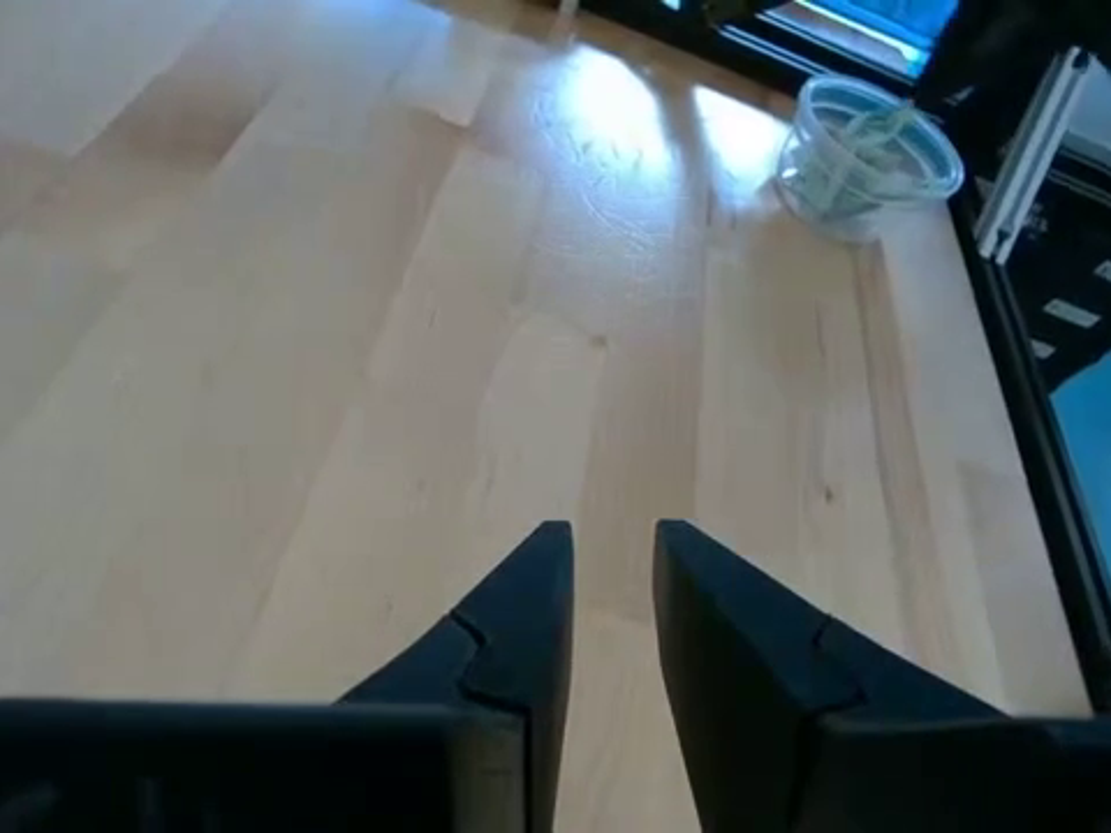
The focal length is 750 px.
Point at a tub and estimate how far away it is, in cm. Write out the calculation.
Position in the image: (864, 151)
Edge pixels: (789, 136), (958, 185)
Span in pixels = sqrt((958 - 789)^2 + (185 - 136)^2) = 176 px
Physical span: about 10.0 cm
Depth = focal length * physical span / span in pixels = 750 * 10.0 / 176 = 42.6 cm
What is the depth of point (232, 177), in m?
0.33
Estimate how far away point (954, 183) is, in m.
0.43
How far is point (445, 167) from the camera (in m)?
0.38
